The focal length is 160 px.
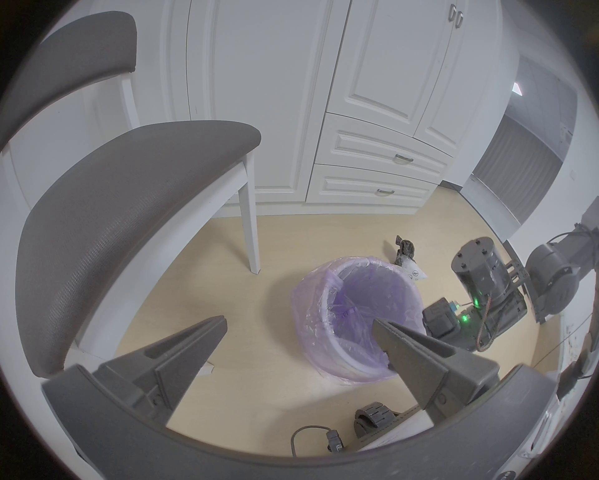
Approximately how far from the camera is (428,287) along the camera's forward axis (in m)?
0.595

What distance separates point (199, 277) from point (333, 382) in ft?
1.732

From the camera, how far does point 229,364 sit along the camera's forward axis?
0.346 m

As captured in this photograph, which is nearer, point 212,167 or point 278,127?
point 212,167

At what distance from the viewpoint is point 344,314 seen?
343 mm

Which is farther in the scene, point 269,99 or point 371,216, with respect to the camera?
point 371,216

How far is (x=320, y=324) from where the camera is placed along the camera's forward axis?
24.5 cm

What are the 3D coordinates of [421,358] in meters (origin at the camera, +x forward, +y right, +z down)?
(0.045, 0.048, 0.047)

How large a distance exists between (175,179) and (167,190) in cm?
1.3

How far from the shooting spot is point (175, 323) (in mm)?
378

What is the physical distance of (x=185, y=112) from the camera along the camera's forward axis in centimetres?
32.2

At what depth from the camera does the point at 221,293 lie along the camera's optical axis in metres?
0.470

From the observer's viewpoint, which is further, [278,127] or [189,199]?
[278,127]

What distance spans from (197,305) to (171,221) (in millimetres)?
418

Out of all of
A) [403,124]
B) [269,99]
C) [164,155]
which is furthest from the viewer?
[403,124]

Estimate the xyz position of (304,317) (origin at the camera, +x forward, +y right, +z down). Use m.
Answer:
(0.276, 0.009, 0.138)

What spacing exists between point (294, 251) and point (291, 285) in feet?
0.465

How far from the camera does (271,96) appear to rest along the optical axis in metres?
0.354

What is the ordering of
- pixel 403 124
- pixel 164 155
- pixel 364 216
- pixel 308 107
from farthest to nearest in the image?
pixel 364 216 > pixel 403 124 > pixel 308 107 > pixel 164 155

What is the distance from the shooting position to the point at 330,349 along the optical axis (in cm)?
22.4

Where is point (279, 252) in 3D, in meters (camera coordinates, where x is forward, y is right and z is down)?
(0.609, -0.074, 0.045)

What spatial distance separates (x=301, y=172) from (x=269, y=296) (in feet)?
1.475

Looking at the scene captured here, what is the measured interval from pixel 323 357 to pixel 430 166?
3.073 feet
